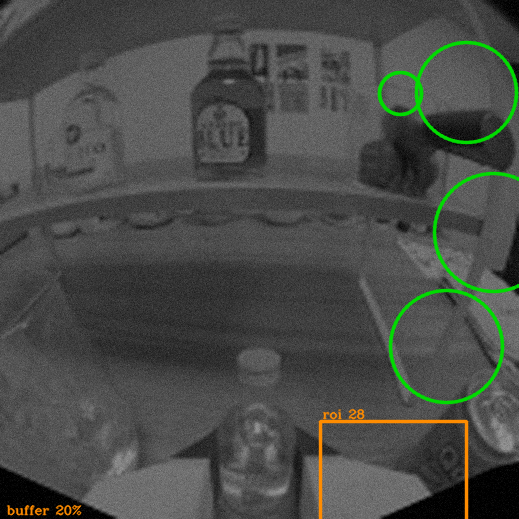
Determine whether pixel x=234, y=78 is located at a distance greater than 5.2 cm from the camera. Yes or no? Yes
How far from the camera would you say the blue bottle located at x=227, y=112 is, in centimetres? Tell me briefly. The distance from the camera to the blue bottle located at x=227, y=112 is 11.7 cm.
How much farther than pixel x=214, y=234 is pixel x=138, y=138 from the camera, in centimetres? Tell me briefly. Pixel x=138, y=138 sits deeper in the scene than pixel x=214, y=234, by 126.1 cm.
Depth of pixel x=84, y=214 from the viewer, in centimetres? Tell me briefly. The range from the camera to pixel x=84, y=214 is 12.8 cm.
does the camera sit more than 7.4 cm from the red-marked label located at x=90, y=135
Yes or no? Yes
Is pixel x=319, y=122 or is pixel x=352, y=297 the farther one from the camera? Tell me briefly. Between pixel x=319, y=122 and pixel x=352, y=297, the object deeper in the scene is pixel x=319, y=122.
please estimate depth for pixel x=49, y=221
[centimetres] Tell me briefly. The distance between the lens and pixel x=49, y=221 is 13.0 cm.
